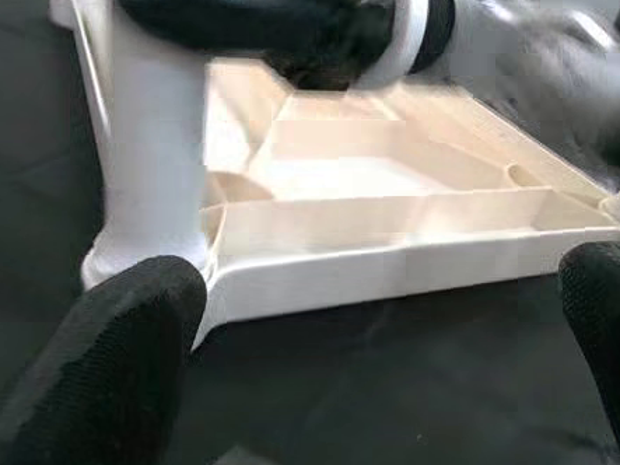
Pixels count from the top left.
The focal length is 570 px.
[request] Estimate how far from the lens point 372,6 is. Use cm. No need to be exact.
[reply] 20
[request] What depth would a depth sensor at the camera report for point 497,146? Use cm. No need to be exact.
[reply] 42
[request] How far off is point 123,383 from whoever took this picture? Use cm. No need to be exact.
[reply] 7
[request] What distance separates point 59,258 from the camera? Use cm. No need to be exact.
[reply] 30
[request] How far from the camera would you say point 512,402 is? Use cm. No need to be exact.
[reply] 28
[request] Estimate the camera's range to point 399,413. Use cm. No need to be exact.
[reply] 26
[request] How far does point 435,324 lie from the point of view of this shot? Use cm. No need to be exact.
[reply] 32
